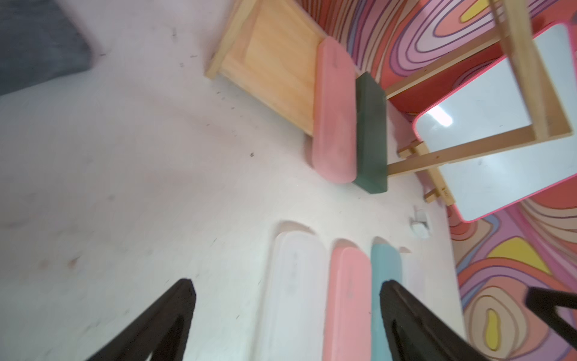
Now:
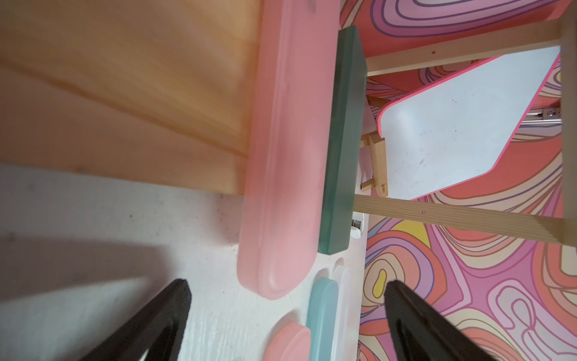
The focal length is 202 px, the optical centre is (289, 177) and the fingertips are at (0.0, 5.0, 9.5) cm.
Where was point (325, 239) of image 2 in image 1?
[361, 173]
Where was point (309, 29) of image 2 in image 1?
[335, 75]
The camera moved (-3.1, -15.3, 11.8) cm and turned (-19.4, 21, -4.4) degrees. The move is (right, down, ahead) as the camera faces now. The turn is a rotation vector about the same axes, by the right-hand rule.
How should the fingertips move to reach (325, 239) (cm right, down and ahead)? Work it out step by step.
Match in image 1: (361, 173)
Lens distortion: small
Corrected for the turn = (361, 173) rotated by (19.4, -21, 4.4) degrees = (288, 106)
Parallax in y = 106 − 239 = -133 px
Pixels from centre = 106 − 177 = -71 px
Depth = (focal length × move down − pixels from centre × move ahead) / parallax = (202 × (-15.3) − (-71) × 11.8) / (-133) = (-3090.6 − (-837.8)) / (-133) = -2252.8 / (-133) = 16.9 cm
Right of the camera ≈ 3.0 cm
Down from the camera ≈ 4.8 cm
From the fingertips = (right, down, depth) − fingertips = (3.0, 4.8, 16.9) − (0.0, 5.0, 9.5) = (3.0, -0.2, 7.4) cm
If I closed now, would that point be between the fingertips? no
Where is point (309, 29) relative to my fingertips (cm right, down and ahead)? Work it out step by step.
Match in image 1: (335, 75)
Lens distortion: small, but non-square pixels can throw off triangulation
Estimated depth ≈ 12.2 cm
Right of the camera ≈ 1.2 cm
Down from the camera ≈ -8.4 cm
From the fingertips = (right, down, depth) − fingertips = (1.2, -8.4, 12.2) − (0.0, 5.0, 9.5) = (1.2, -13.4, 2.7) cm
If I closed now, would that point be between the fingertips? no
